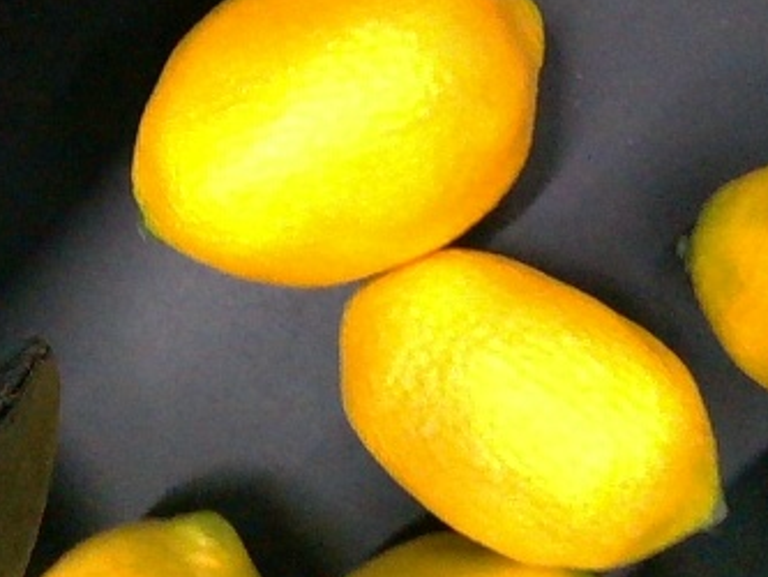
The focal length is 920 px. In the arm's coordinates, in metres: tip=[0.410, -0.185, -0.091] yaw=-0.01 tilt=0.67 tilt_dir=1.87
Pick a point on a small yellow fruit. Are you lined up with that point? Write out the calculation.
Small yellow fruit: at (515, 402)
Spot straight below the gripper: (488, 337)
Offset right in the image ≈ 0.004 m
Offset up in the image ≈ -0.011 m
Image right, in the arm's axes = (cos(yaw), sin(yaw)) = (cos(-0.01), sin(-0.01)) = (1.000, -0.010)
Image up, in the arm's axes = (-sin(yaw), cos(yaw)) = (0.010, 1.000)
Move = offset right * image right + offset up * image up = 0.004 * (1.000, -0.010) + (-0.011) * (0.010, 1.000) = (0.004, -0.011) m
Target = tip + move = (0.410, -0.185) + (0.004, -0.011) = (0.414, -0.196) m
Length of the move = sqrt(0.004^2 + (-0.011)^2) = 0.012 m
Lined up (within 0.02 m)? 0.012 < 0.02, so yes
